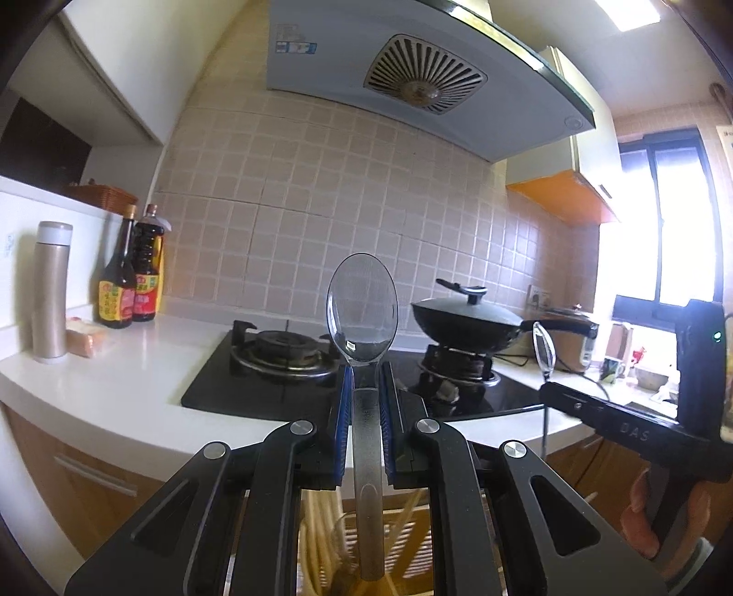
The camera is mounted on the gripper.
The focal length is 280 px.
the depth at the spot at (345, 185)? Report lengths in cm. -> 80.7 centimeters
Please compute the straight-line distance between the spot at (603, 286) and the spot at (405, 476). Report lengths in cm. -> 151.7 centimeters
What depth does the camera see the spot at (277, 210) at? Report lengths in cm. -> 75.7 centimeters
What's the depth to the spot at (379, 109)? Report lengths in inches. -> 30.6 inches
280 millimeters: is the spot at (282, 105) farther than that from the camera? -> yes
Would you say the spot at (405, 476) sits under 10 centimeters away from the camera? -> yes
